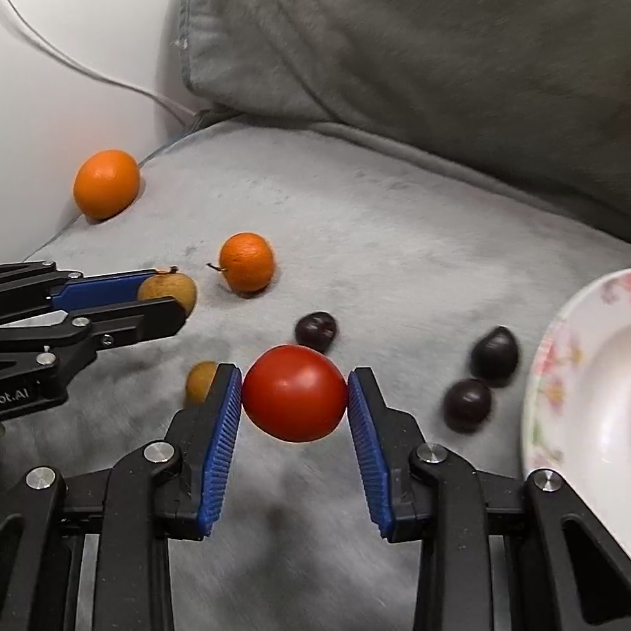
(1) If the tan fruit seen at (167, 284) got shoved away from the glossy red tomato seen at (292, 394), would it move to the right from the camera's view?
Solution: no
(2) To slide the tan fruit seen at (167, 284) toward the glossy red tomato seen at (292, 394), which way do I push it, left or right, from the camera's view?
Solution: right
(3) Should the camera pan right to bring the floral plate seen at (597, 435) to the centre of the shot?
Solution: yes
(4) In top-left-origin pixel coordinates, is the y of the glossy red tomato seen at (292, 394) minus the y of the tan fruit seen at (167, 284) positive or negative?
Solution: positive
